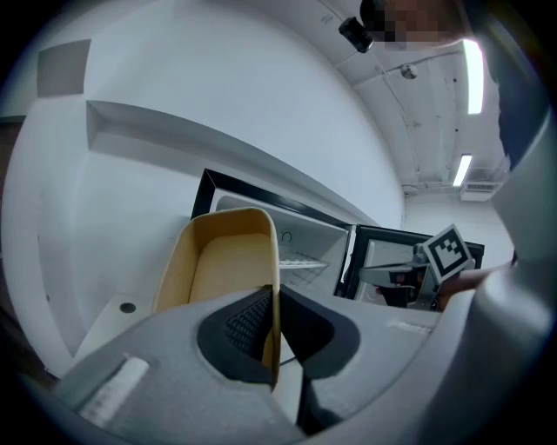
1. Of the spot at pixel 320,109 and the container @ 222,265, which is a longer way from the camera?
spot at pixel 320,109
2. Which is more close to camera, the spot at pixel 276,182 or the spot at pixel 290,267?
spot at pixel 290,267
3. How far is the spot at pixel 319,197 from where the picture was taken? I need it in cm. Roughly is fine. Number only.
91
